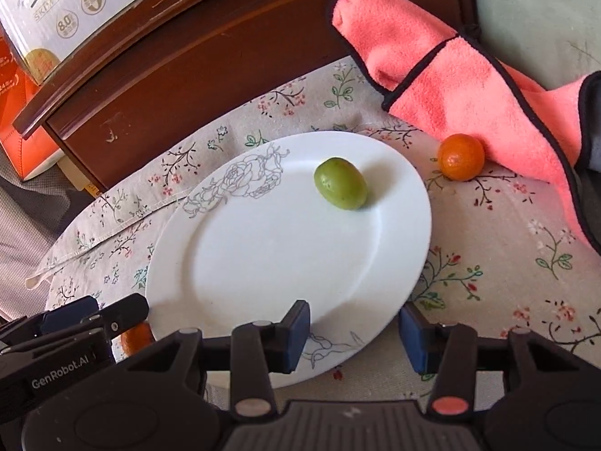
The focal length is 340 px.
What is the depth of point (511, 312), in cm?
15.3
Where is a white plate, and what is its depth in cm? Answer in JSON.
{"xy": [254, 241], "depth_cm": 22.4}
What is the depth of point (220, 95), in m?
0.277
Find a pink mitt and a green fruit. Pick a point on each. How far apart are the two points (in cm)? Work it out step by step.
Pink mitt: at (587, 137), depth ≈ 16.3 cm
Green fruit: at (339, 181), depth ≈ 20.6 cm
Gap across the image ≈ 15.5 cm
Depth gap = 20.6 − 16.3 = 4.3 cm
Total distance = √(gap across the image² + depth gap²) = √(15.5² + 4.3²) = 16.1 cm
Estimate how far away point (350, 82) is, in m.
0.273
